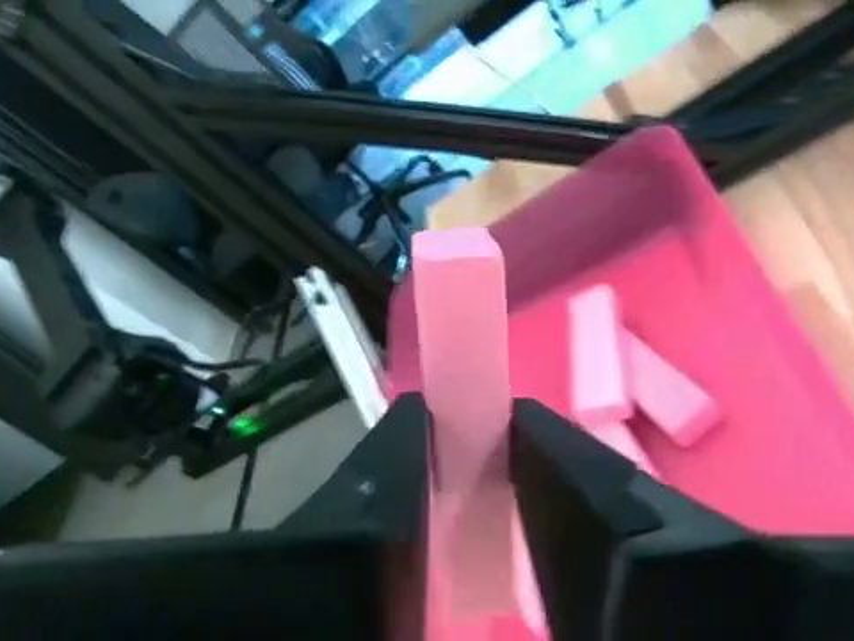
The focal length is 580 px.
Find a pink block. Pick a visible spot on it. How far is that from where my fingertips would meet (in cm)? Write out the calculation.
Where the fingertips would meet: pixel (489, 418), depth: about 10.9 cm
Pink block: pixel (678, 406), depth: about 25.7 cm
Forward = object depth - fingertip depth = 25.7 - 10.9 = 14.8 cm
Right of the fingertips: about 9.9 cm
Down from the fingertips: about 2.1 cm
Straight-line distance = sqrt(forward^2 + right^2 + down^2) = sqrt(14.8^2 + 9.9^2 + 2.1^2) = 17.9 cm
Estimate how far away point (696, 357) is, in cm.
28.0
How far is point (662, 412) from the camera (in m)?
0.26
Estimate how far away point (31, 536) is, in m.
3.17
